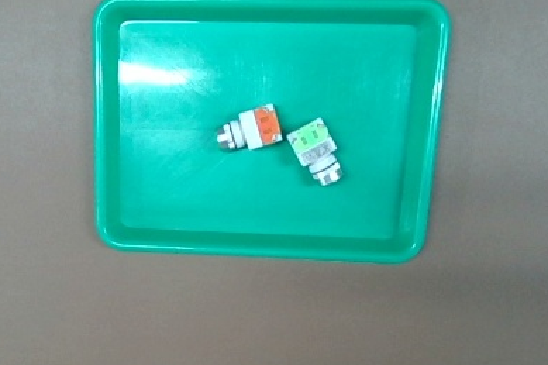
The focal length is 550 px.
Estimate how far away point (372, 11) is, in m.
0.512
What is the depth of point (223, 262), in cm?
59.7
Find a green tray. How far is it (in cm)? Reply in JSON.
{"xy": [185, 62], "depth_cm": 55.1}
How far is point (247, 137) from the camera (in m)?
0.533
